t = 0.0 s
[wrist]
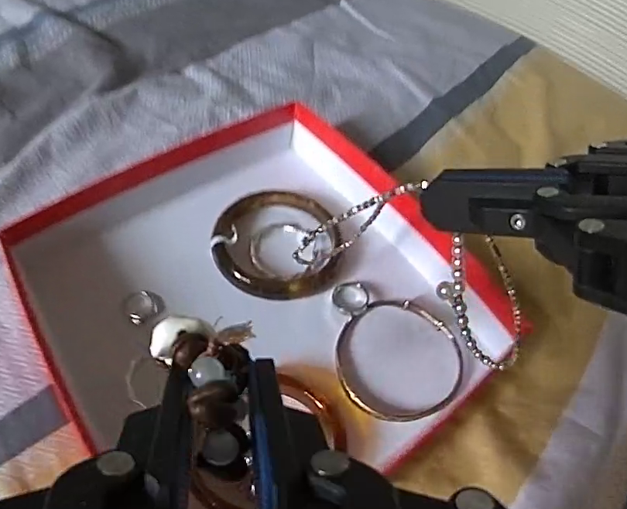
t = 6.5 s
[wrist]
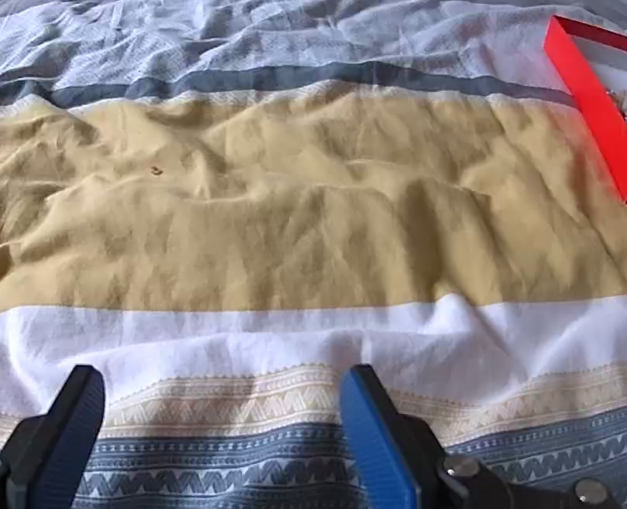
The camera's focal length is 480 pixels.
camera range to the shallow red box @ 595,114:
311 millimetres
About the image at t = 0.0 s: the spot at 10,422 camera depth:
187 millimetres
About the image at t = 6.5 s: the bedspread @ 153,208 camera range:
213 millimetres
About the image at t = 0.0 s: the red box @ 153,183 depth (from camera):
267 millimetres
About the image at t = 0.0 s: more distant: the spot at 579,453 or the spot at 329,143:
The spot at 329,143
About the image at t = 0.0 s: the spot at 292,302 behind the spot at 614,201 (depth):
145 millimetres
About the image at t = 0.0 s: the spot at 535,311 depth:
266 millimetres
